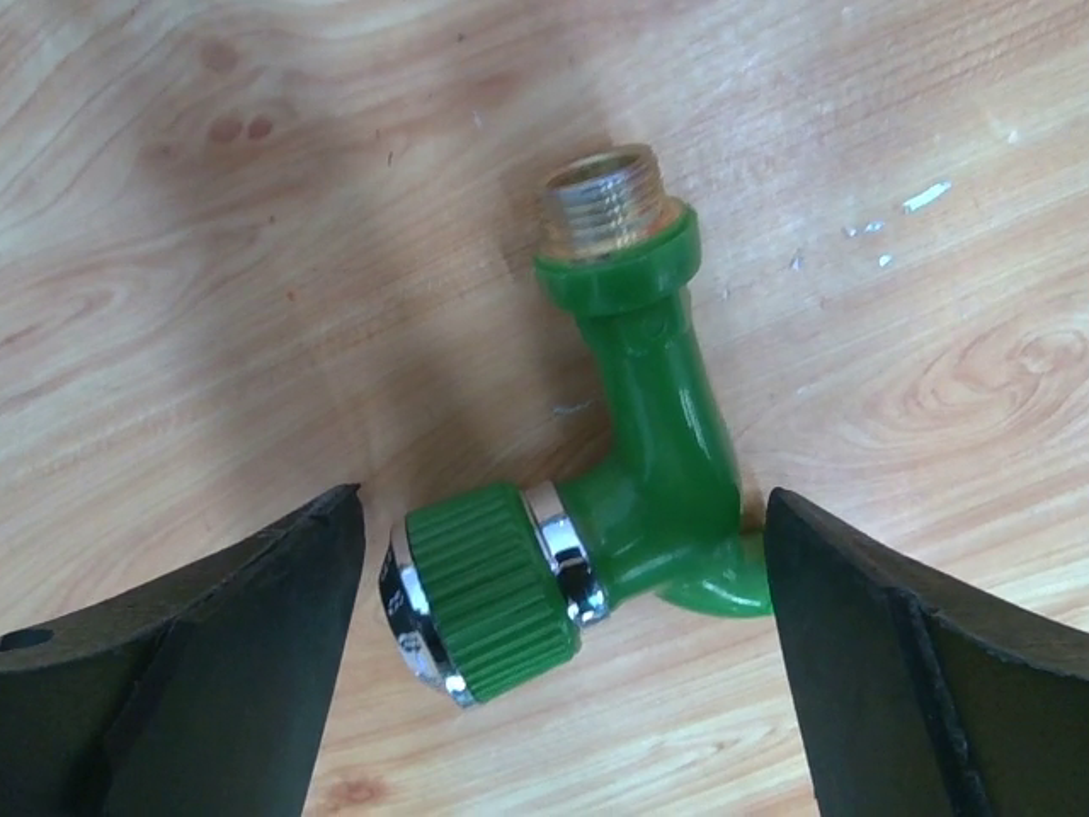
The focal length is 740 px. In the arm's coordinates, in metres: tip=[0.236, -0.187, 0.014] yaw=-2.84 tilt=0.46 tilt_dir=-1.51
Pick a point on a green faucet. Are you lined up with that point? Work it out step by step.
Green faucet: pixel (513, 565)
Going straight down, the gripper lands at: (562, 501)
Gap right in the image ≈ -0.011 m
Gap up in the image ≈ 0.001 m
Image right, in the arm's axes = (cos(yaw), sin(yaw)) = (cos(-2.84), sin(-2.84)) = (-0.955, -0.297)
Image up, in the arm's axes = (-sin(yaw), cos(yaw)) = (0.297, -0.955)
Move = gap right × image right + gap up × image up = -0.011 × (-0.955, -0.297) + 0.001 × (0.297, -0.955) = (0.011, 0.002) m
Goal = tip + move = (0.236, -0.187) + (0.011, 0.002) = (0.247, -0.185) m
Length of the move = √(0.011² + 0.002²) = 0.011 m
Lined up (within 0.02 m)? 0.011 < 0.02, so yes
